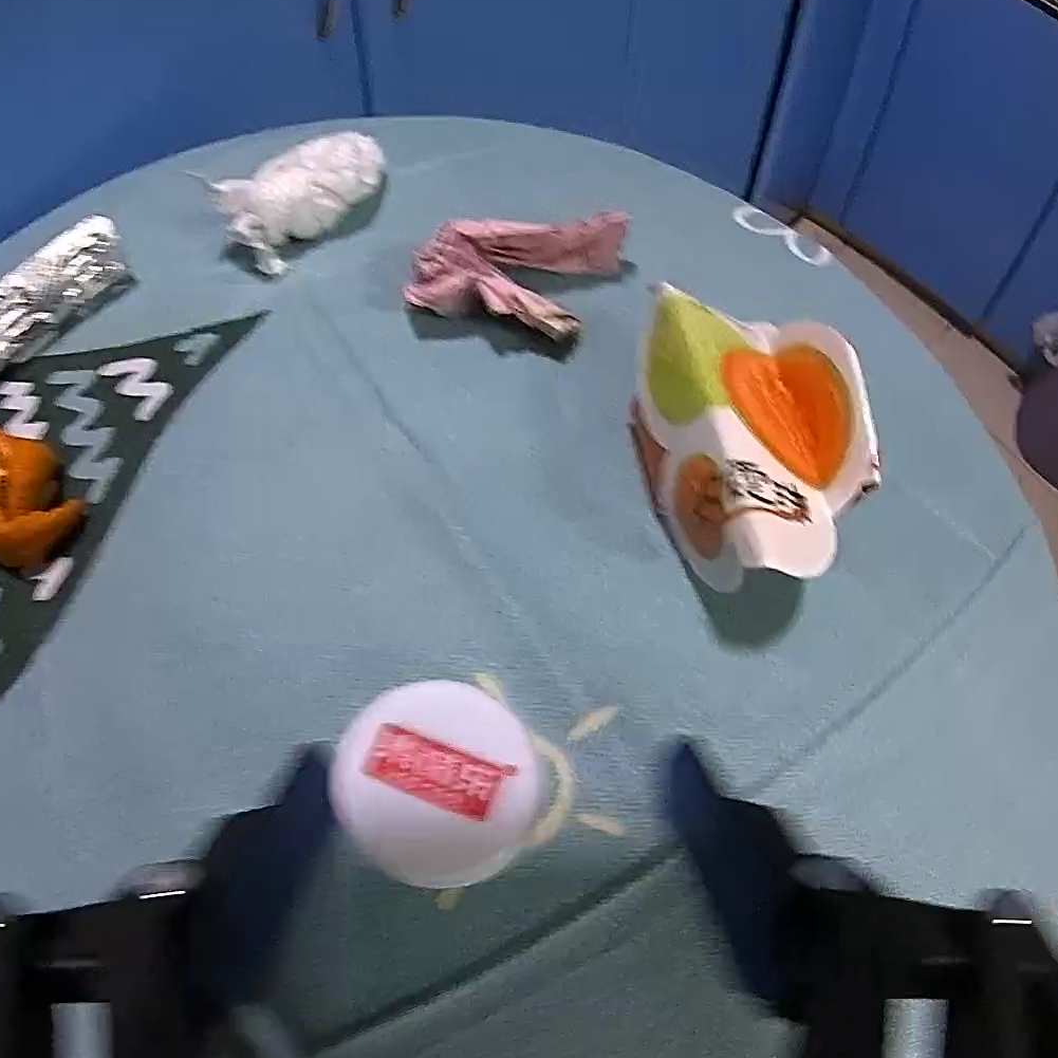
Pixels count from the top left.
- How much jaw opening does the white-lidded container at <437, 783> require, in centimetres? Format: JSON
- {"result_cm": 4.0}
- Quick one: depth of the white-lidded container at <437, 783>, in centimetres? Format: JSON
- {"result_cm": 11.3}
